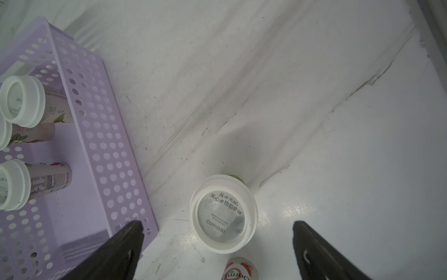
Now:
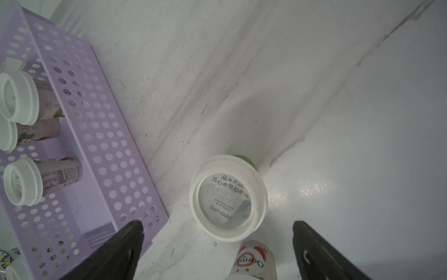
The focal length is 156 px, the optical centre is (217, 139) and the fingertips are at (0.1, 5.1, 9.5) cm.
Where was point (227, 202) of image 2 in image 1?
[222, 218]
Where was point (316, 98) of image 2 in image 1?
[300, 133]
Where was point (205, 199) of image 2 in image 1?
[203, 213]
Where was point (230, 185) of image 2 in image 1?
[226, 202]
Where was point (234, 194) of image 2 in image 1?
[229, 210]
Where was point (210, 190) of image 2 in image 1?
[208, 205]
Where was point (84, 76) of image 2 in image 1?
[94, 88]
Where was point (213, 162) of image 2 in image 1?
[213, 181]
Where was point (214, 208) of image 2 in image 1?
[210, 222]
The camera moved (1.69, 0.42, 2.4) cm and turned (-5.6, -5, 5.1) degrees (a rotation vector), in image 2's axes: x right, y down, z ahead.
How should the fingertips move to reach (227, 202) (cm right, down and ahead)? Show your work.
Same point in image 1: (222, 218)
Lens distortion: small
Without the rotation = (222, 218) rotated by (5.6, 5, -5.1) degrees = (241, 199)
Shift in x = 241 − 227 = 14 px
Pixels from centre = 241 − 217 = 24 px
Depth = (focal length × move right − pixels from centre × move ahead) ÷ shift = (156 × 1.69 − 24 × 2.4) ÷ 14 = (263.64 − 57.6) ÷ 14 = 206.04 ÷ 14 = 14.7 cm
Right of the camera ≈ 0.9 cm
Down from the camera ≈ 5.5 cm
From the fingertips = (right, down, depth) − fingertips = (0.9, 5.5, 14.7) − (0.1, 5.1, 9.5) = (0.8, 0.4, 5.2) cm
Would the fingertips close on that exact spot? no
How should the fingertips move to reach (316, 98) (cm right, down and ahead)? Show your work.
Same point in image 1: (300, 133)
Lens distortion: small, but non-square pixels can throw off triangulation
Depth by eye ≈ 16.6 cm
Right of the camera ≈ 10.6 cm
Down from the camera ≈ -4.1 cm
From the fingertips = (right, down, depth) − fingertips = (10.6, -4.1, 16.6) − (0.1, 5.1, 9.5) = (10.5, -9.2, 7.1) cm
Would the fingertips close on that exact spot? no
